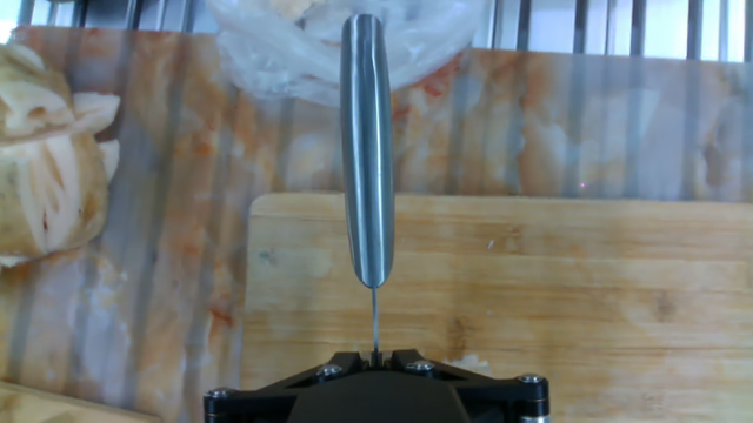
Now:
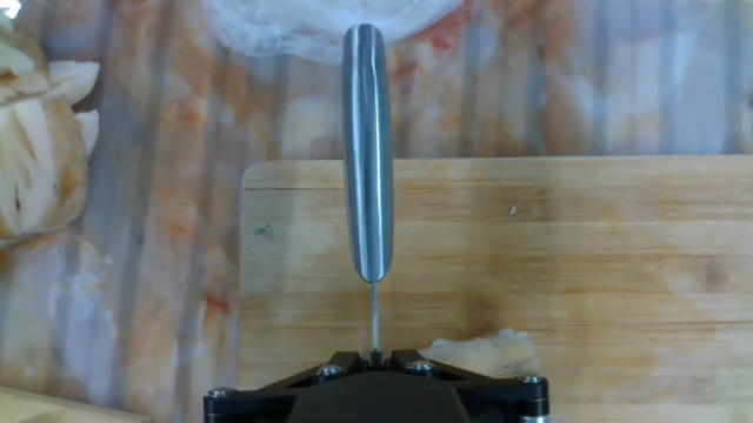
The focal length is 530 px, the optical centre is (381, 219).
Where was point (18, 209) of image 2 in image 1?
[45, 230]
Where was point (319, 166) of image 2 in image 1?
[319, 197]
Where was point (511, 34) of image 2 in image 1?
[495, 84]
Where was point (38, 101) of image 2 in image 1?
[67, 136]
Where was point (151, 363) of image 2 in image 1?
[162, 371]
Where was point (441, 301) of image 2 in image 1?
[425, 323]
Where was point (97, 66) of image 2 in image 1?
[117, 99]
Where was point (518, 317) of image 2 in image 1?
[492, 339]
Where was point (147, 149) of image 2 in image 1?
[163, 176]
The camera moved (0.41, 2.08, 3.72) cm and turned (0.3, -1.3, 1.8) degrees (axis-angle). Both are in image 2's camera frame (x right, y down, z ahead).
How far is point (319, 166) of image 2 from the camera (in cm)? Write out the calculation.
Same point in image 1: (319, 197)
Lens distortion: small
Corrected for the turn = (319, 197) rotated by (-0.3, 1.3, -1.8) degrees = (331, 202)
Disparity in y = 202 - 166 = 36 px
Pixels from centre = 202 - 219 = -17 px
Depth = (focal length * move down - pixels from centre * move ahead) / disparity = (530 * 2.08 - (-17) * 3.72) / 36 = (1102.4 - (-63.24)) / 36 = 1165.64 / 36 = 32.4 cm
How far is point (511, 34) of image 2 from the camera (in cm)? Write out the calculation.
Same point in image 1: (495, 84)
Lens distortion: small
Corrected for the turn = (495, 84) rotated by (-0.3, 1.3, -1.8) degrees = (503, 83)
Disparity in y = 83 - 34 = 49 px
Pixels from centre = 83 - 219 = -136 px
Depth = (focal length * move down - pixels from centre * move ahead) / disparity = (530 * 2.08 - (-136) * 3.72) / 49 = (1102.4 - (-505.92)) / 49 = 1608.32 / 49 = 32.8 cm
